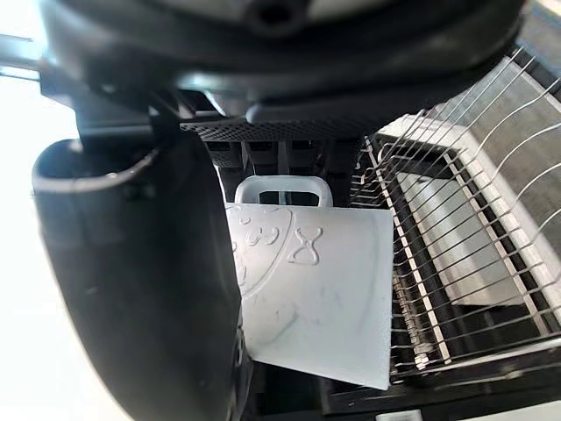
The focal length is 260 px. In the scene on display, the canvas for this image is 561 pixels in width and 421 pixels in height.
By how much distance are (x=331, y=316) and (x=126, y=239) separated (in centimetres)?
6.5

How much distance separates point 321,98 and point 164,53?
0.029m

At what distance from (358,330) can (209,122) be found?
0.254 feet

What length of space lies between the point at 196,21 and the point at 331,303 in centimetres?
8.2

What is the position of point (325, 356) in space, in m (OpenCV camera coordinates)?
(0.013, 0.046, 0.083)

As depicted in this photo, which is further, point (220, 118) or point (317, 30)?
point (220, 118)

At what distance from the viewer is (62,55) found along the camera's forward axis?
0.145ft

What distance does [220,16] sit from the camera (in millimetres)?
41

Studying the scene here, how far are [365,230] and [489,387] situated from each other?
17.24 inches

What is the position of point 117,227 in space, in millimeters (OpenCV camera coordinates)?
(-31, 3, 49)

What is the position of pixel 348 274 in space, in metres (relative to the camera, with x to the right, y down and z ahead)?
(0.022, 0.022, 0.092)

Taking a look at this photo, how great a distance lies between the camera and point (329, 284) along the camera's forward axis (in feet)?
0.299

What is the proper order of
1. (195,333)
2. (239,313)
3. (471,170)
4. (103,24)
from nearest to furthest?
(103,24), (195,333), (239,313), (471,170)

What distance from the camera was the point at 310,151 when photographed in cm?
11.6

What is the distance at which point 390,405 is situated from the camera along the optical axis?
12.62 inches

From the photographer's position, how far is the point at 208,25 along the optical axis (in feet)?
0.135

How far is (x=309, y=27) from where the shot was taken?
1.65 inches

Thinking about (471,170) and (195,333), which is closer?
(195,333)

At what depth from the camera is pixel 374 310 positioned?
8.6 cm

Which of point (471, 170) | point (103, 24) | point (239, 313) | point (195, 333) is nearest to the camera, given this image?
point (103, 24)

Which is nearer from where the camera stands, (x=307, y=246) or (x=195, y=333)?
(x=195, y=333)

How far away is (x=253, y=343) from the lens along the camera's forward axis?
87 mm
